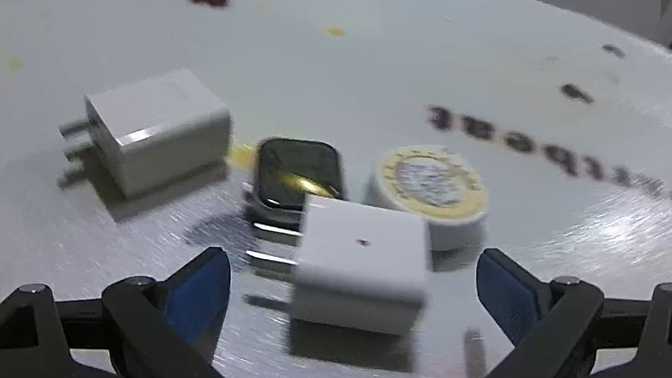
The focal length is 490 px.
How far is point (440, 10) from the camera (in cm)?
42.2
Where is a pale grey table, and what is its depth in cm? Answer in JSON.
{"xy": [96, 34], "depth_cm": 27.5}
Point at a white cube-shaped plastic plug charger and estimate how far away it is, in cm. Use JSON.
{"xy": [360, 271], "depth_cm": 14.1}
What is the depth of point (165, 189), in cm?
18.7
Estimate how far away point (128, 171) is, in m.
0.169
